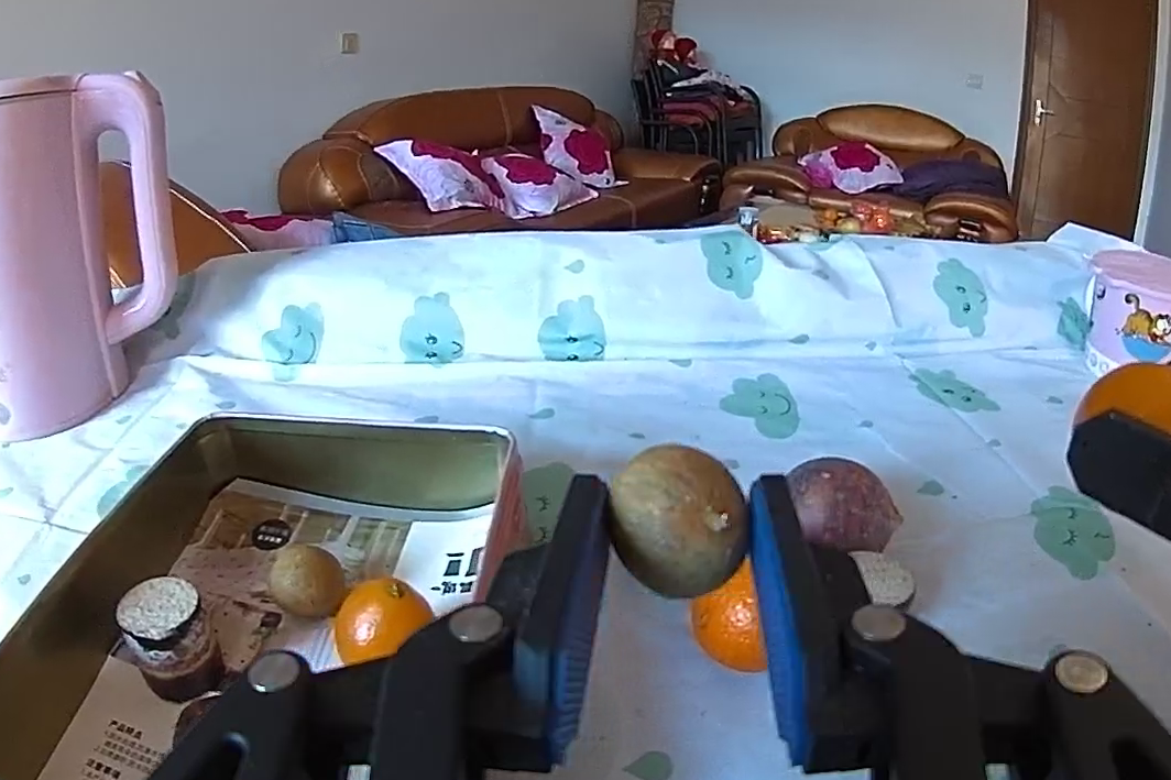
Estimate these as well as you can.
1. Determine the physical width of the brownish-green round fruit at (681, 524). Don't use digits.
Two centimetres
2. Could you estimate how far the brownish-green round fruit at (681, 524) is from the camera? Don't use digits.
Eleven centimetres
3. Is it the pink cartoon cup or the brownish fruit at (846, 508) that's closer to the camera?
The brownish fruit
